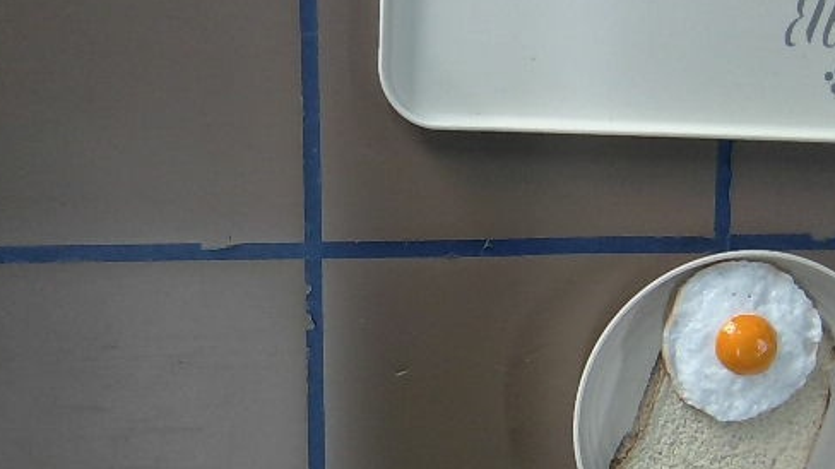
**Width of the orange yolk at x=748, y=338 please.
Options: 3.2 centimeters | 5.7 centimeters | 10.2 centimeters**
3.2 centimeters

**From where this photo was taken, how far away is the orange yolk at x=748, y=338?
Options: 43.8 centimeters | 23.3 centimeters | 155.0 centimeters | 82.4 centimeters**
43.8 centimeters

